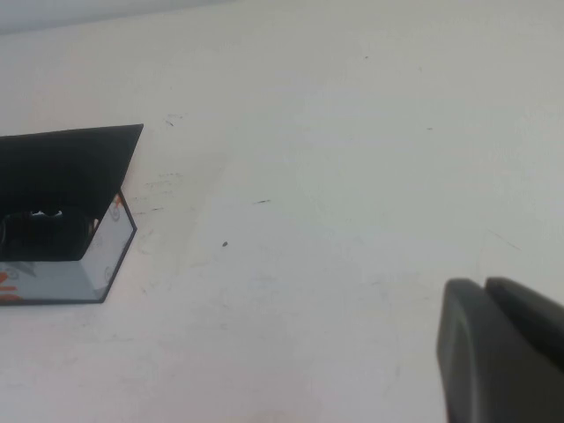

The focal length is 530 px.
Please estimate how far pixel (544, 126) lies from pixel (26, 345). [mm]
Approx. 383 mm
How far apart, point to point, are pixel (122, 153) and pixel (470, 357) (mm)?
Approx. 310 mm
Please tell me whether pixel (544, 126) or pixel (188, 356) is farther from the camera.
Pixel (544, 126)
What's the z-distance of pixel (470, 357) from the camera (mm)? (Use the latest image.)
Approx. 97 mm
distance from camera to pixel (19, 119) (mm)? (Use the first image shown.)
Approx. 526 mm
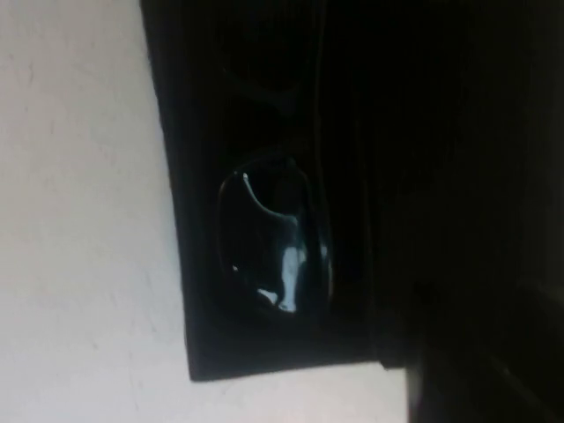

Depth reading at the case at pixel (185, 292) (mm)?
Approx. 205 mm
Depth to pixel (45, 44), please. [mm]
Approx. 187 mm
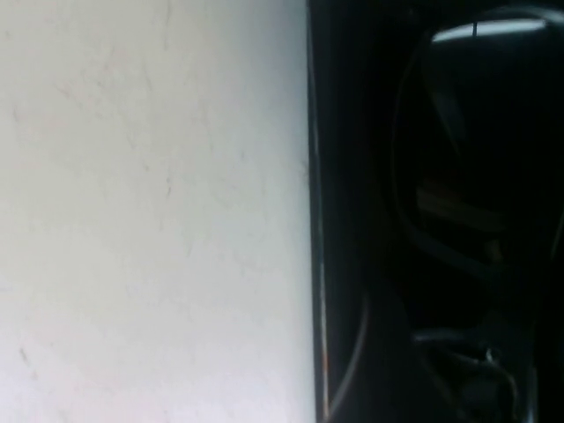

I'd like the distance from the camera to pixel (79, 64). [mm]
Approx. 148 mm
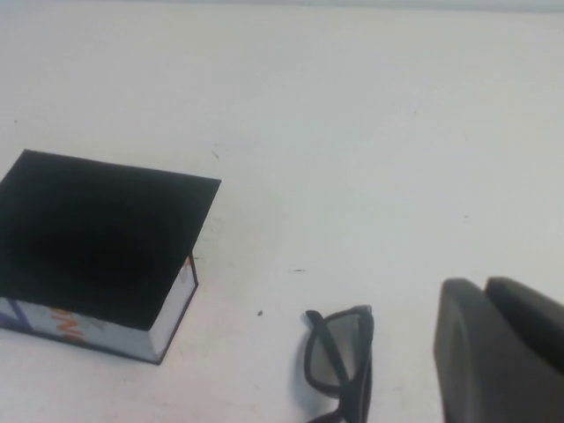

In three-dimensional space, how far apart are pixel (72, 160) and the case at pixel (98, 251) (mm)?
Approx. 103 mm
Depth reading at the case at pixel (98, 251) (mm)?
Approx. 360 mm
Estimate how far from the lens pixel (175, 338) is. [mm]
Approx. 359 mm
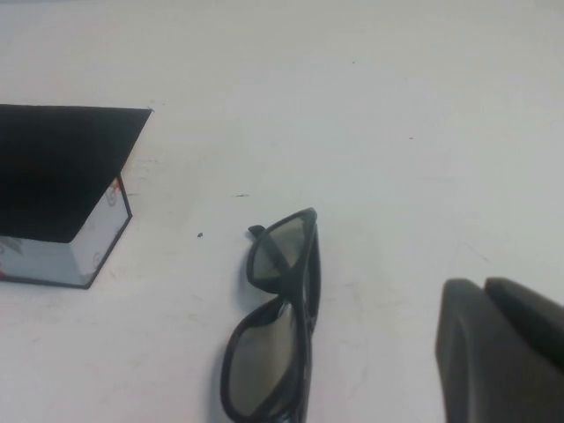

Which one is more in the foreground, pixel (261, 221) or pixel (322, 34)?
Pixel (261, 221)
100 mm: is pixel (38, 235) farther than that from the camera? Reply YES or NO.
YES
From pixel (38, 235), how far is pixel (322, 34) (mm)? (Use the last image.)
Approx. 418 mm
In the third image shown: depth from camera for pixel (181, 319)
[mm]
Approx. 164 mm
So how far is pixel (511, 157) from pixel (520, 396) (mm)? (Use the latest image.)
Approx. 368 mm
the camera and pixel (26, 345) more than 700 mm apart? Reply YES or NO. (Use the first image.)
NO
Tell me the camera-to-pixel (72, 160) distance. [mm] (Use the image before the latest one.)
Approx. 424 mm
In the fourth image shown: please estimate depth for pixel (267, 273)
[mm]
Approx. 399 mm
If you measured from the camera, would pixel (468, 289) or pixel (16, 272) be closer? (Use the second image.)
Pixel (468, 289)
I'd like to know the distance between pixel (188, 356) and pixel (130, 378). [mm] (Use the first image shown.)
Approx. 31 mm
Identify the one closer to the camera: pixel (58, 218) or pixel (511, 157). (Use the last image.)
Pixel (58, 218)
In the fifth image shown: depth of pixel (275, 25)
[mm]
Approx. 628 mm
